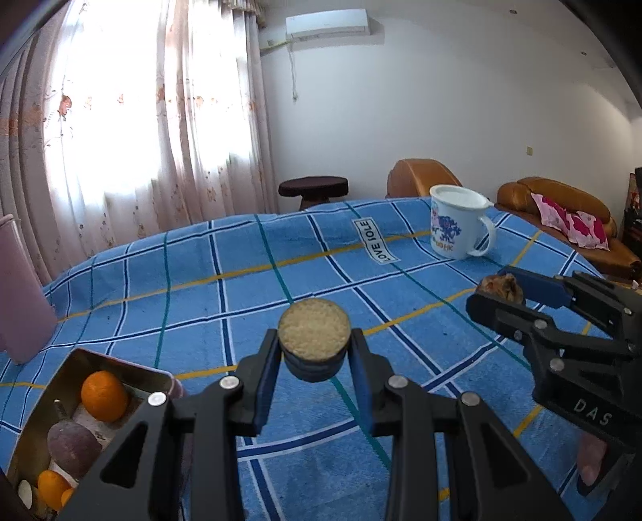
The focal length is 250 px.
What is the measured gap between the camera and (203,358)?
0.20 metres

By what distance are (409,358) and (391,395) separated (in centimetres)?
13.2

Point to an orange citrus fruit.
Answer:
(103, 396)

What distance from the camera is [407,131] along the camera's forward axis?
1.95 metres

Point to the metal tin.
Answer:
(64, 375)

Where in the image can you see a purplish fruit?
(72,443)

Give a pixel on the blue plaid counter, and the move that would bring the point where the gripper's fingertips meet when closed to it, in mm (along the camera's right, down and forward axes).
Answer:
(249,289), offset (-80, -16, 168)

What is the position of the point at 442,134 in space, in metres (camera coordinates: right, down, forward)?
(1.250, -1.362, 1.863)

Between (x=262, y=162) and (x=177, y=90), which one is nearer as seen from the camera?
(x=177, y=90)

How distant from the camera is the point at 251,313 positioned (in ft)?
0.85

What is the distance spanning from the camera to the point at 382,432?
0.07 meters

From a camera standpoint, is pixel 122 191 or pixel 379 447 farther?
pixel 122 191

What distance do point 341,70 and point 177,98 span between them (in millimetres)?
1610

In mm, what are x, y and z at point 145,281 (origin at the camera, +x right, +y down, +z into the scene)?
(-250, 11, 301)

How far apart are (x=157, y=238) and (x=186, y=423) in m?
0.36

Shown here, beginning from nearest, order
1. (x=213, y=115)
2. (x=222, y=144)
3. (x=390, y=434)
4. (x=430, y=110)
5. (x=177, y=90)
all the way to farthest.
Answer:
(x=390, y=434) < (x=177, y=90) < (x=213, y=115) < (x=222, y=144) < (x=430, y=110)

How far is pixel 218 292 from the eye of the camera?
0.29 m

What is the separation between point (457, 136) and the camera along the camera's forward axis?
71.75 inches

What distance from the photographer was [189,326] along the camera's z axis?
241mm

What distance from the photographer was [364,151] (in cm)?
214.6

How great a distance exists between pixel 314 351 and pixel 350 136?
8.031 ft
